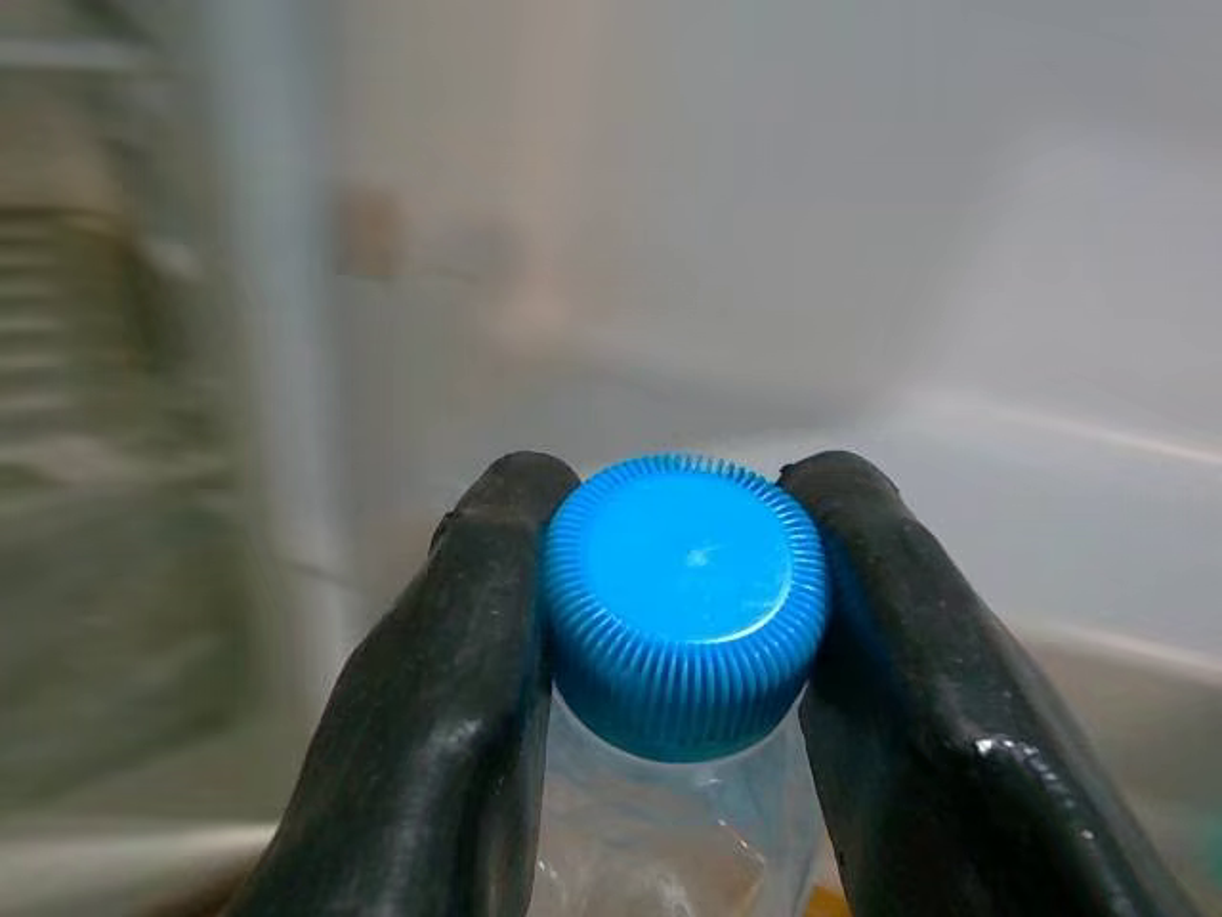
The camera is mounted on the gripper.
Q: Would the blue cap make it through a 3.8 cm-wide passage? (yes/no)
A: yes
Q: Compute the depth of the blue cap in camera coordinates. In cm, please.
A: 7.2 cm
